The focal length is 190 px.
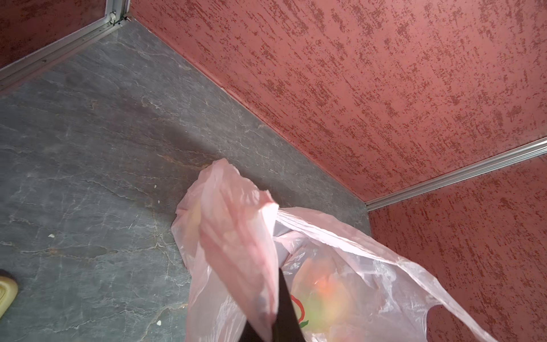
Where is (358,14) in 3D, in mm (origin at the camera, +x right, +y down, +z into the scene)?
(203, -339, 449)

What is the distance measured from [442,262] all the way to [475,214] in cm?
20.1

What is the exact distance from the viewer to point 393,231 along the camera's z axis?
888 mm

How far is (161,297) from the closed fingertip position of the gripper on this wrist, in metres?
0.316

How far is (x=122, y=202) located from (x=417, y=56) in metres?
0.730

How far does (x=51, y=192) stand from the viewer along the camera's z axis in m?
0.278

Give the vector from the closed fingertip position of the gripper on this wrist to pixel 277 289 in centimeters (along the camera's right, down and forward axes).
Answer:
(0.3, -0.6, -1.7)

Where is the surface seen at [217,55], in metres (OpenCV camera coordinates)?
(-0.160, -0.317, 0.568)

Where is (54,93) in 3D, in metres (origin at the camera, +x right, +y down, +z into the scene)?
(-0.370, -0.121, 0.327)

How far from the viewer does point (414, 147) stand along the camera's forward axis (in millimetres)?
717

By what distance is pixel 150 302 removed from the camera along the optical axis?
0.302 metres

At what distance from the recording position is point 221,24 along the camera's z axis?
50.8 centimetres

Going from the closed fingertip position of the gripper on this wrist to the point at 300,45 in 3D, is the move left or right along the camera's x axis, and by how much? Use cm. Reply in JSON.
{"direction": "right", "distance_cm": 8.0}

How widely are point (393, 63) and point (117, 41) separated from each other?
687 millimetres

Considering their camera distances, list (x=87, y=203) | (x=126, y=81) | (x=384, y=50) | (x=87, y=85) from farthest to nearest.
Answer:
(x=384, y=50) > (x=126, y=81) > (x=87, y=85) > (x=87, y=203)

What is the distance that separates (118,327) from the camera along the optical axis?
26.9 centimetres

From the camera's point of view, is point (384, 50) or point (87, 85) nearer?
point (87, 85)

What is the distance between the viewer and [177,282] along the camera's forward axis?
33.4cm

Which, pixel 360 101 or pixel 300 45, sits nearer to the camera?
pixel 300 45

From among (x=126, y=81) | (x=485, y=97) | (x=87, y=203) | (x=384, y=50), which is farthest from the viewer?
(x=485, y=97)

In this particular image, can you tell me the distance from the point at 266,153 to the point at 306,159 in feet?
0.716

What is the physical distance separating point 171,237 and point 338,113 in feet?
1.916

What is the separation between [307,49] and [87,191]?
55.6 cm

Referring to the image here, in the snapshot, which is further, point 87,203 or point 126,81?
point 126,81

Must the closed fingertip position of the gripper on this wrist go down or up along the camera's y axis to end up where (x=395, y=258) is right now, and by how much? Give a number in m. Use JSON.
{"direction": "down", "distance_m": 0.027}

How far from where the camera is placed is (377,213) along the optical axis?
98.3 centimetres

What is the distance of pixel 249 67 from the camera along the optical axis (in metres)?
0.578
